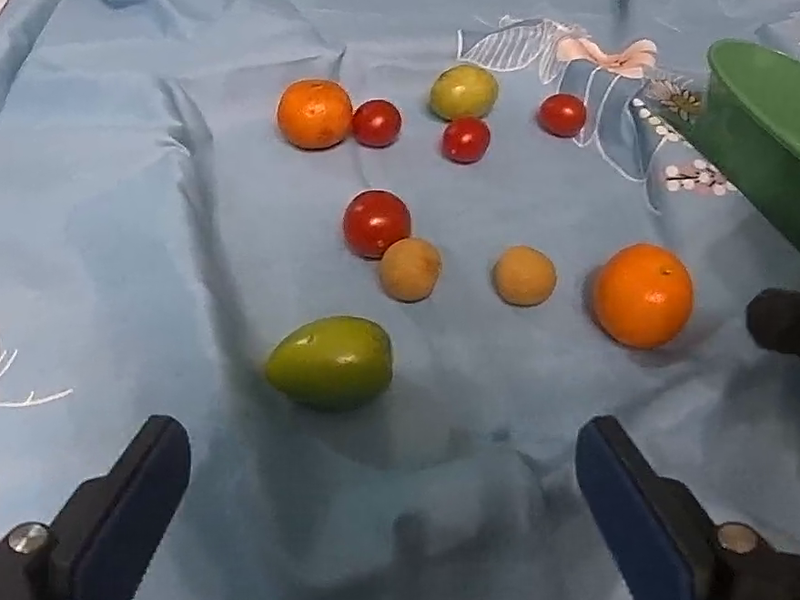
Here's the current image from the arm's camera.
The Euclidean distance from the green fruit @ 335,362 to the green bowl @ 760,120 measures two hundred forty-two millimetres.
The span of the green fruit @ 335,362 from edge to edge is forty-four millimetres.
